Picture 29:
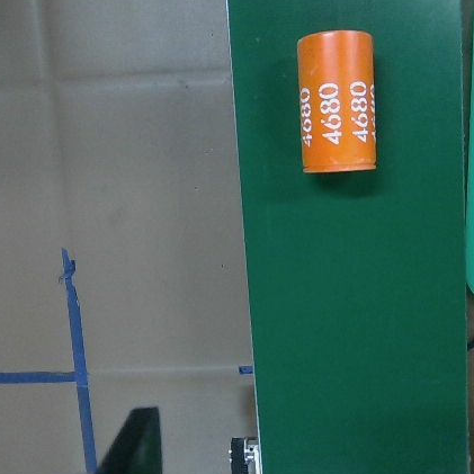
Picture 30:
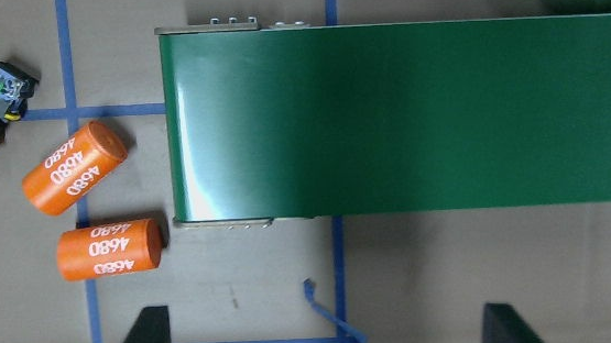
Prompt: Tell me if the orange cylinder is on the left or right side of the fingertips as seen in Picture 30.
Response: Left

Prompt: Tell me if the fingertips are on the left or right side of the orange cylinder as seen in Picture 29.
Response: Left

